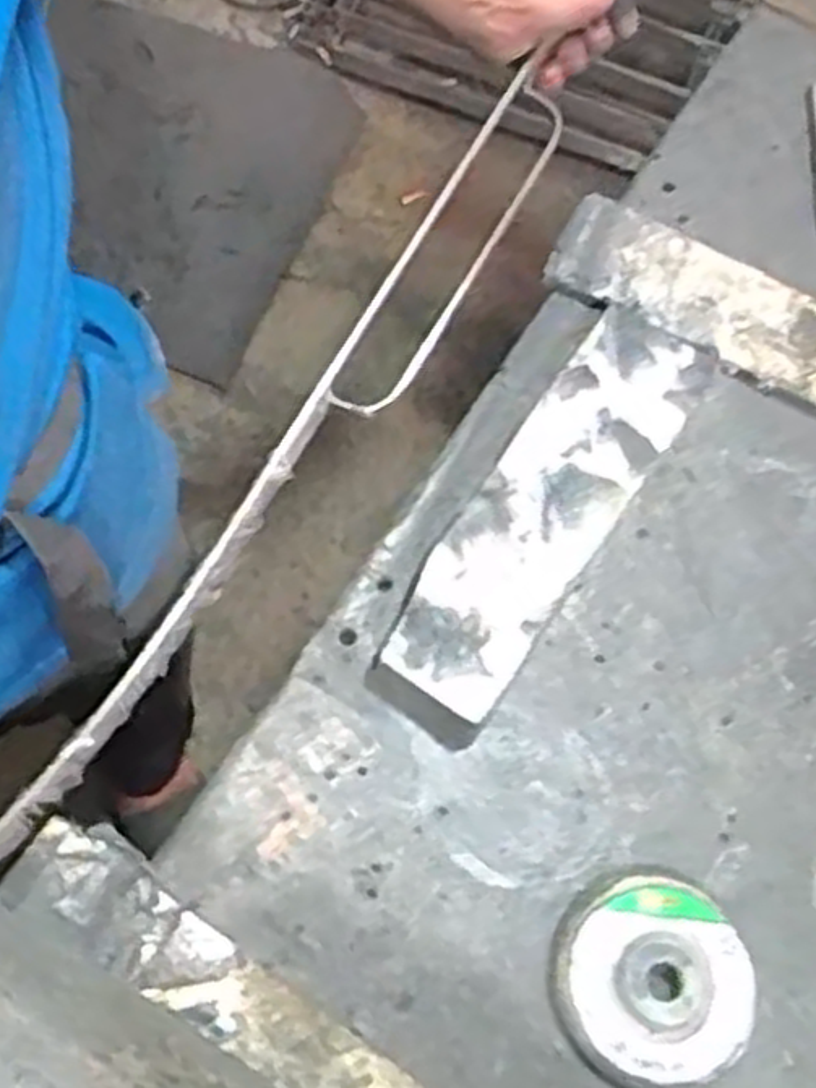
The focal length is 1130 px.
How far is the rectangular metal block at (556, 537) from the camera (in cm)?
54.3
